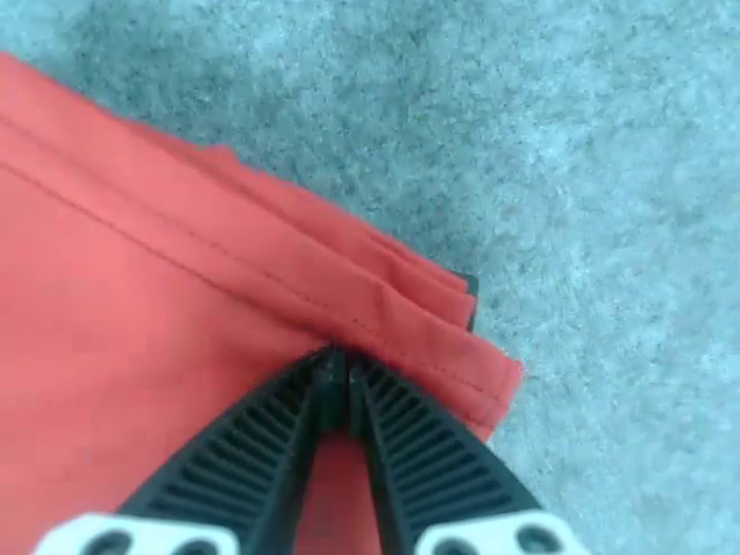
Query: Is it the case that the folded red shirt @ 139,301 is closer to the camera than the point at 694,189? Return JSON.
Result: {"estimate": true}
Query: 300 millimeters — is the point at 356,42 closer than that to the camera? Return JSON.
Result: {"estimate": true}
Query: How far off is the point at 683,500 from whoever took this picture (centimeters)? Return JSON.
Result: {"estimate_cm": 18.8}
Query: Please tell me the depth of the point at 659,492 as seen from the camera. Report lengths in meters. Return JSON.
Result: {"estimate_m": 0.187}
